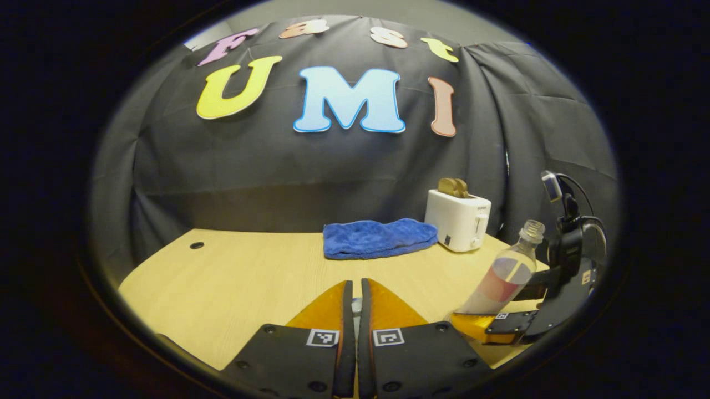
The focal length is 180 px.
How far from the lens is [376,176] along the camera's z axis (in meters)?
0.57

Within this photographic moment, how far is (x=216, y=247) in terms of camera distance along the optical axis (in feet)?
1.35

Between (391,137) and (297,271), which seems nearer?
(297,271)

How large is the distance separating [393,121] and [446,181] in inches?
11.18

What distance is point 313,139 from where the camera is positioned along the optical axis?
1.652ft

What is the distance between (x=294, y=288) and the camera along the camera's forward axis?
0.30 meters

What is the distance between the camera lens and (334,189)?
0.55 metres

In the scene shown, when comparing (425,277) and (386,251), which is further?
(386,251)

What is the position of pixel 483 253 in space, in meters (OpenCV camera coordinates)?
(0.378, 0.152, 0.398)

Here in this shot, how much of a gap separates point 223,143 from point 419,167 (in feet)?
2.27

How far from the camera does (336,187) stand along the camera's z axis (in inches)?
21.79

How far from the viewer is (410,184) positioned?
23.59 inches

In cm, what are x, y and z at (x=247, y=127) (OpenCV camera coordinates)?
(-34.6, -29.5, 44.9)

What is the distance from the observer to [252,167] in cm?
48.7

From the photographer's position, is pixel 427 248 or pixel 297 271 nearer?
pixel 297 271

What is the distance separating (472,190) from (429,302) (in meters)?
0.64

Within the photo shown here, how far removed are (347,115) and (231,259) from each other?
590mm

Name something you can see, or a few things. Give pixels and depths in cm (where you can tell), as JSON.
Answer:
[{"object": "wooden table", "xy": [233, 277], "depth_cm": 29.5}, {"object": "bottle", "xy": [502, 277]}, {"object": "teapot lid", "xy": [355, 306], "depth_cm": 9.9}, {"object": "folded blue towel", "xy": [377, 238], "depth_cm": 49.0}]
